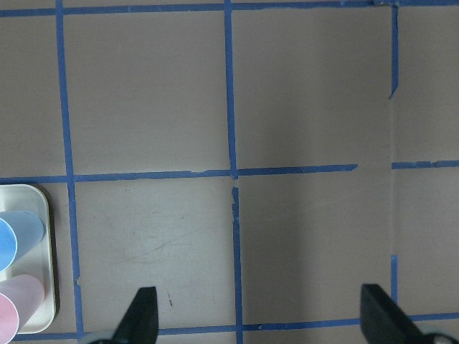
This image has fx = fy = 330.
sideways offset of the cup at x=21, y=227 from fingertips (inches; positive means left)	11.4
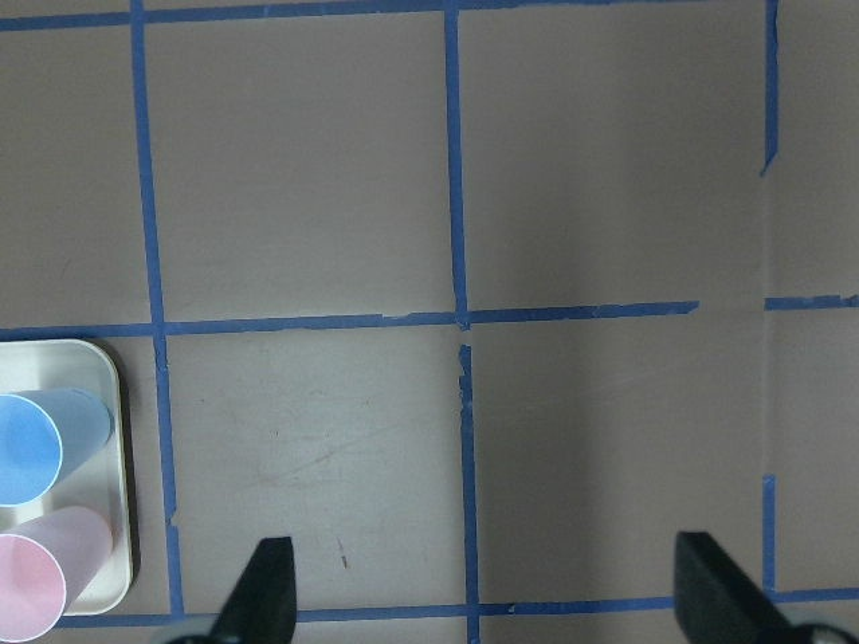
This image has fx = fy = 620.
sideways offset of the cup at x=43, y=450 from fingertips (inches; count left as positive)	12.4
